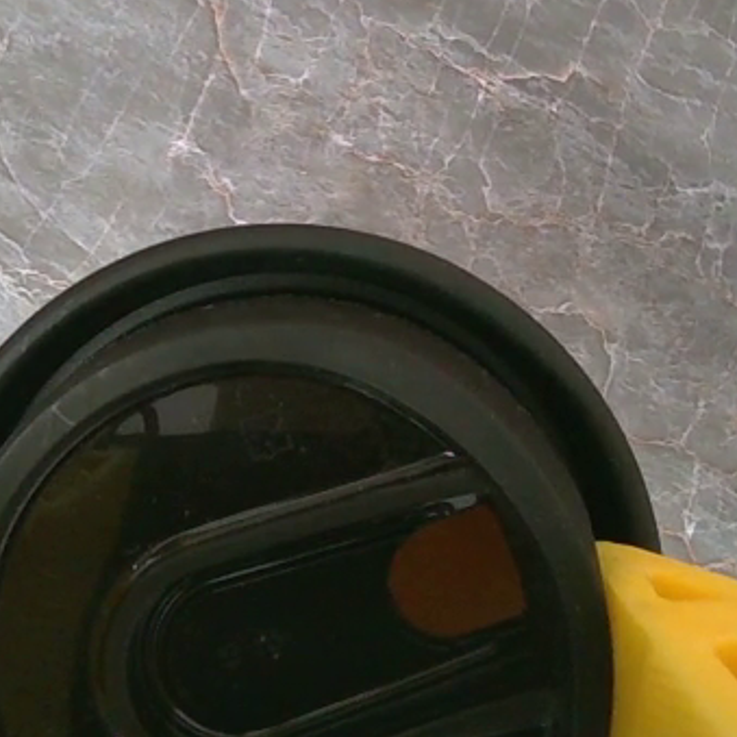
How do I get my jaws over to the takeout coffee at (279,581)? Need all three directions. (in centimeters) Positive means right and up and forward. (-0.1, +0.6, -0.5)
